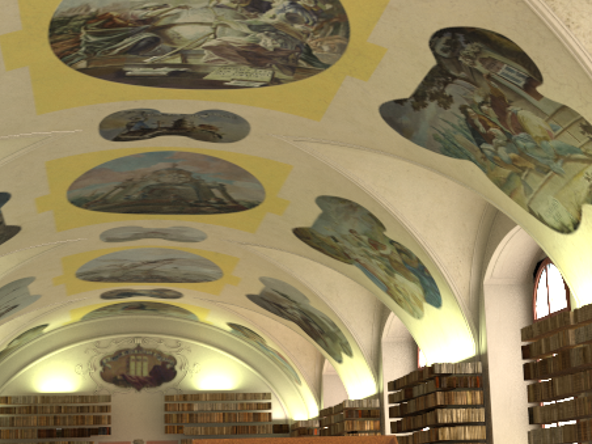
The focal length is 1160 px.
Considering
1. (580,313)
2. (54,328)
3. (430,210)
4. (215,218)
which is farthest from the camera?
(54,328)

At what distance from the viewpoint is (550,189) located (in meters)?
15.6

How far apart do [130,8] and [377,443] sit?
27.9ft

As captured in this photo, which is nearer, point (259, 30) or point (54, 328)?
point (259, 30)

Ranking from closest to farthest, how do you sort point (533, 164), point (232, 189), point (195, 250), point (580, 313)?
point (580, 313) < point (533, 164) < point (232, 189) < point (195, 250)

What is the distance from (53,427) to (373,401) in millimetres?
12785

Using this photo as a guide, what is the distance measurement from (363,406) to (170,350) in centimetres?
1110

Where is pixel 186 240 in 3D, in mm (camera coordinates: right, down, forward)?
(-2535, 428, 26908)

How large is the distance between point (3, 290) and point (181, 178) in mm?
8011

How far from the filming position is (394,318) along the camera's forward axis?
27.9 metres

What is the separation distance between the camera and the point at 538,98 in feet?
46.3

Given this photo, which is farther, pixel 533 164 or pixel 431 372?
pixel 431 372

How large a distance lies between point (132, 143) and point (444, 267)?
5953 millimetres

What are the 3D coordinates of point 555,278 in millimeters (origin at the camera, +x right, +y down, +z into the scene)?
(4452, 966, 19876)

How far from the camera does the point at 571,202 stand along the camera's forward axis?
15.4 meters

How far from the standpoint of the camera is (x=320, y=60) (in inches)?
615

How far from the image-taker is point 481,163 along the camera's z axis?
16.5m

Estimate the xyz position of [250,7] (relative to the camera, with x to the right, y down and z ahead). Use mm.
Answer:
(-553, -2624, 14258)

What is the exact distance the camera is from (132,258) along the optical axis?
28920mm

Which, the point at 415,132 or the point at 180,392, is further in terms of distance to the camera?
the point at 180,392

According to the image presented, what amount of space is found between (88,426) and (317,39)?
24274 millimetres

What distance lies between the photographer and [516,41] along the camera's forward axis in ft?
43.6

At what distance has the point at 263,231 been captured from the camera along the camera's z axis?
81.5ft
